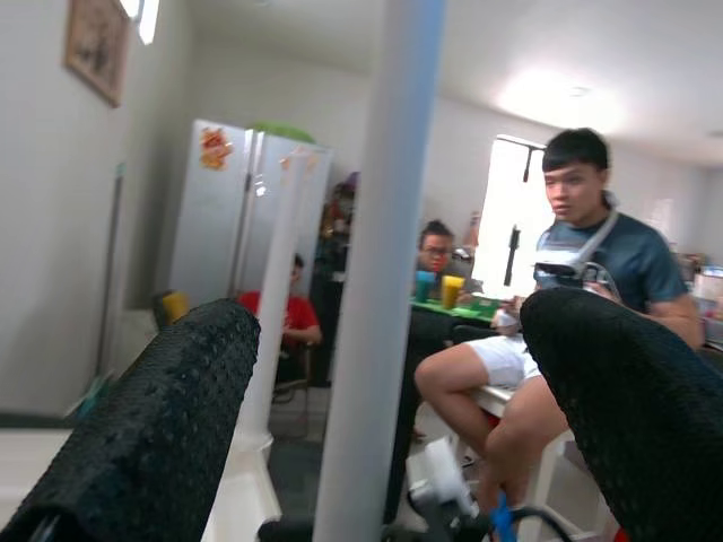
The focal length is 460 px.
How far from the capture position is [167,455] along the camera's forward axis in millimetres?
61

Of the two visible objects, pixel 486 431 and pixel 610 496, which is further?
pixel 486 431

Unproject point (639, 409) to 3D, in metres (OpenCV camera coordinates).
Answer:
(0.039, 0.020, 0.066)

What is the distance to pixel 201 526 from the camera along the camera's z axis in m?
0.068

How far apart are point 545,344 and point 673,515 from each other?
3.5 cm

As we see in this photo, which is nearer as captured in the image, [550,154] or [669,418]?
[669,418]

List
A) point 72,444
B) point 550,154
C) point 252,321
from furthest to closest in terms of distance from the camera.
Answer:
1. point 550,154
2. point 252,321
3. point 72,444

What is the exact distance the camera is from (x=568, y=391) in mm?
83

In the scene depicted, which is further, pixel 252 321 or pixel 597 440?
pixel 252 321

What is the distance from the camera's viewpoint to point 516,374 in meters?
1.355

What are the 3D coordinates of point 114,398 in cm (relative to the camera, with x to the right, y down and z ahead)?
(-3.5, 1.8, 6.3)

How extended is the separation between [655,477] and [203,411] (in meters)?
0.065

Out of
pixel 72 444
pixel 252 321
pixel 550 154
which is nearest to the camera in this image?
pixel 72 444

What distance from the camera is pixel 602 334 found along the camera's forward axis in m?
0.076

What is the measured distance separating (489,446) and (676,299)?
0.592m

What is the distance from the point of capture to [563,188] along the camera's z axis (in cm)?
121.5

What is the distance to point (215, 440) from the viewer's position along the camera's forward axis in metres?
0.072

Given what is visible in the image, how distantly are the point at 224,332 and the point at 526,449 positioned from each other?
1.145 metres

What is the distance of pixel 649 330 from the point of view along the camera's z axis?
73mm

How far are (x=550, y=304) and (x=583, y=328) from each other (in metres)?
0.012

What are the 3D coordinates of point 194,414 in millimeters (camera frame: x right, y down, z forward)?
(-25, 21, 67)

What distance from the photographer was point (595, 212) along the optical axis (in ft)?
4.113
